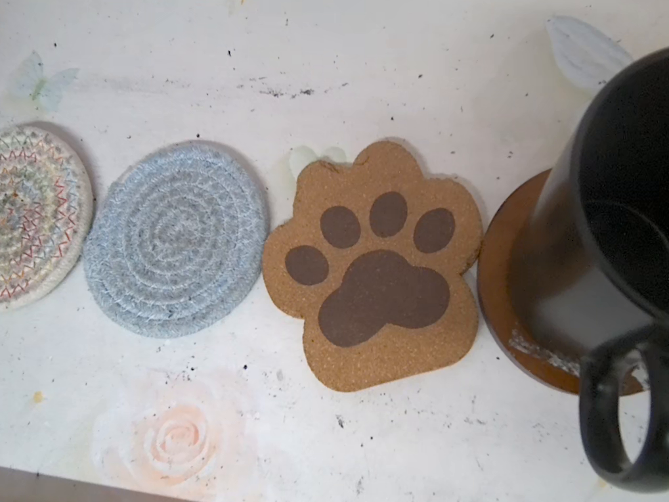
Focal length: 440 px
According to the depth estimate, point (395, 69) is 0.270 m from the camera.
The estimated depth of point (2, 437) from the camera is 0.253 m.
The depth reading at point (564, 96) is 0.244 m.
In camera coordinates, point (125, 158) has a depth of 0.289 m.
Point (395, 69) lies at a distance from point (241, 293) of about 0.151 m.
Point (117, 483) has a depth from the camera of 0.232 m.
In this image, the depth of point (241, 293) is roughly 0.244 m.
